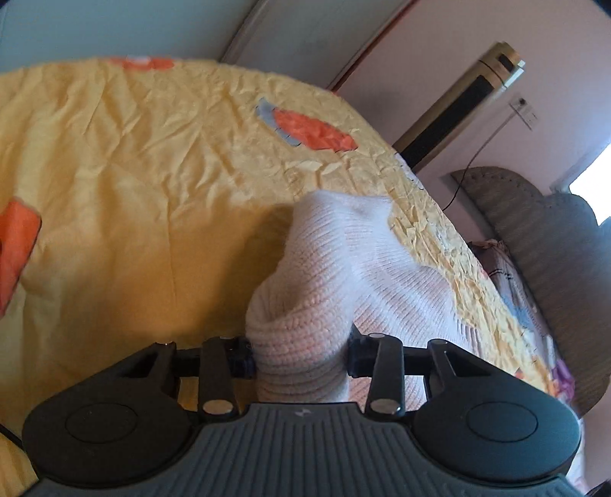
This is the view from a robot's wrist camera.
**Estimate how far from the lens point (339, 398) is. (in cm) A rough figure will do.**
11 cm

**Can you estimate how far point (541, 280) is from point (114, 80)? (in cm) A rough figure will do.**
164 cm

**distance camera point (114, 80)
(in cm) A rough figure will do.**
19 cm

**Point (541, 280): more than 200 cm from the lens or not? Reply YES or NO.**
NO

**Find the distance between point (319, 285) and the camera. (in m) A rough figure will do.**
0.13 m

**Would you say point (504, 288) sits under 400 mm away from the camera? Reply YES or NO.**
NO

